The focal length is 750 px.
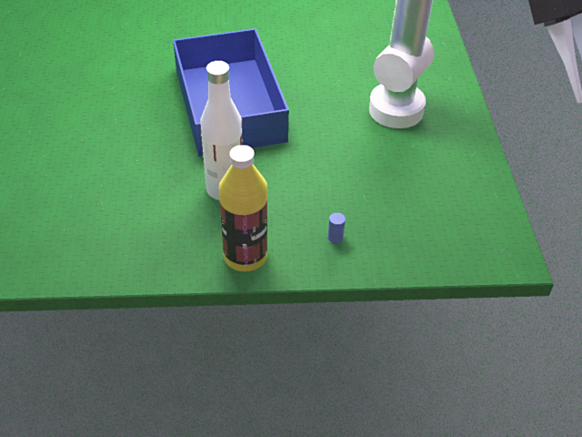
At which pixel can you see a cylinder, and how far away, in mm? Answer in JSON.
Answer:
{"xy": [336, 228], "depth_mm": 1101}

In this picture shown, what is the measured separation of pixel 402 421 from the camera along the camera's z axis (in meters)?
1.909

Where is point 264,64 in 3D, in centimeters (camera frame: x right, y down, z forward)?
(-4.8, -27.7, 135.2)

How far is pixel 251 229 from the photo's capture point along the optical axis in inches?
40.28

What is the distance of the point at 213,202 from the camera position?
1.179 metres

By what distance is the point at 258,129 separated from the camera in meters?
1.242

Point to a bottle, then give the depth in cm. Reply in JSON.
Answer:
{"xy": [218, 127], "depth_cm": 107.7}

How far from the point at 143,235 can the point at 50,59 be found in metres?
0.507

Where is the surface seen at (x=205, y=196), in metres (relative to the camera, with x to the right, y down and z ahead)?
(-0.135, -0.035, 1.188)

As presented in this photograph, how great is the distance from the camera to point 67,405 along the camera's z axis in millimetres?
1913

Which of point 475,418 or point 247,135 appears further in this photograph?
point 475,418

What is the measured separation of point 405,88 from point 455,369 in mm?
1018

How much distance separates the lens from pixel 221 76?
3.372 ft

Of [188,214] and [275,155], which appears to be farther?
[275,155]

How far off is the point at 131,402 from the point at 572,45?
1.370 meters

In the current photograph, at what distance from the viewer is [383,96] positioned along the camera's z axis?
1.306 metres

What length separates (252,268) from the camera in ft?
3.554

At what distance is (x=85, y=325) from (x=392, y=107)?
3.904 ft

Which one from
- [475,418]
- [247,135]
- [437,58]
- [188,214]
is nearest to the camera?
[188,214]
